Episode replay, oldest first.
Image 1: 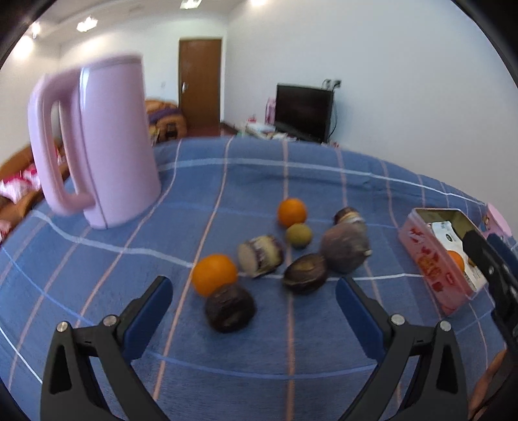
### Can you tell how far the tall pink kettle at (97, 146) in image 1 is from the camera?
The image puts the tall pink kettle at (97, 146) in image 1 at a depth of 15.8 cm.

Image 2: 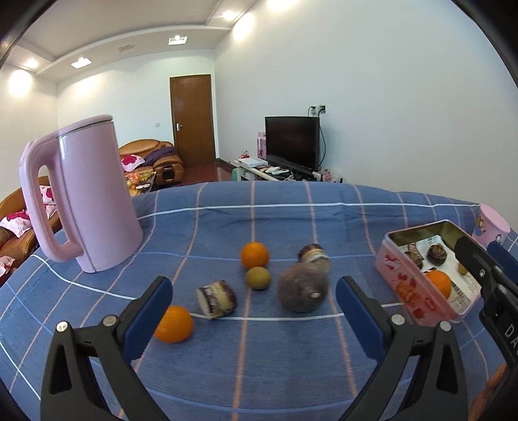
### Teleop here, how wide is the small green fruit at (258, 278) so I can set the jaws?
Edge to edge, the small green fruit at (258, 278) spans 2.8 cm.

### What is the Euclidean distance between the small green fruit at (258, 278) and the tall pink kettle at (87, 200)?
The vector from the small green fruit at (258, 278) to the tall pink kettle at (87, 200) has a length of 24.0 cm.

